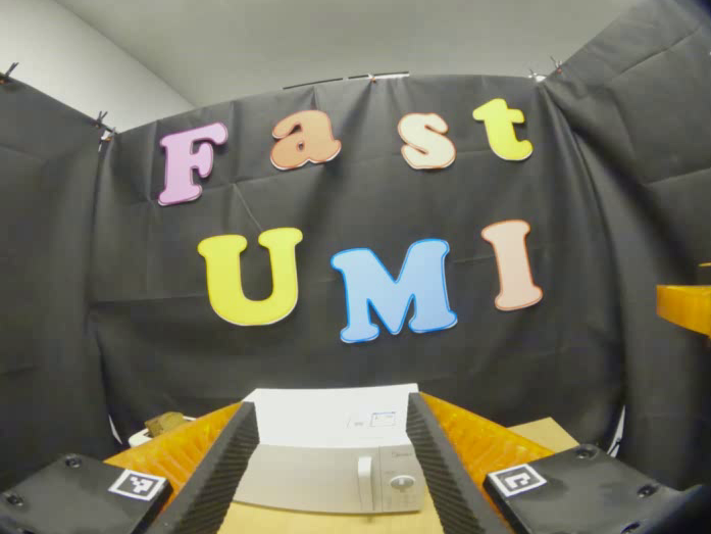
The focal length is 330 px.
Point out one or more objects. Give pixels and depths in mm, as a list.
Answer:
- white microwave (326, 479): 484 mm

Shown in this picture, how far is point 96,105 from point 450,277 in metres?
2.815

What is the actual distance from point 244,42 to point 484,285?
3003 millimetres

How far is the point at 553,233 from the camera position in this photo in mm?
1001

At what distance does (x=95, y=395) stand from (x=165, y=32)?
314.7 centimetres

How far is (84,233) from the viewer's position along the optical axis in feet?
3.150

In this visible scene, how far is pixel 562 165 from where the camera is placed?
99.6cm

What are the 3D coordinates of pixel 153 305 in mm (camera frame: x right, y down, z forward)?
(-705, 161, 979)

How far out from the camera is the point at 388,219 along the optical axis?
1.027 m

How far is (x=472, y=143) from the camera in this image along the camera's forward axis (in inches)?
40.71

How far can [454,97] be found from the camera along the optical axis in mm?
1049

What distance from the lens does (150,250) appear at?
1.014 meters

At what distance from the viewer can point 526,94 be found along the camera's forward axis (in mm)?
1048

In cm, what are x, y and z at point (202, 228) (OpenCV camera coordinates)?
(-53.1, -15.2, 103.8)

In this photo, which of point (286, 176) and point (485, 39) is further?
point (485, 39)

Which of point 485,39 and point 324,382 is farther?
point 485,39

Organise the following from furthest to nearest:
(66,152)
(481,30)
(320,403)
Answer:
(481,30)
(66,152)
(320,403)

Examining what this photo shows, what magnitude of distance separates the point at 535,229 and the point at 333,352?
83.5cm
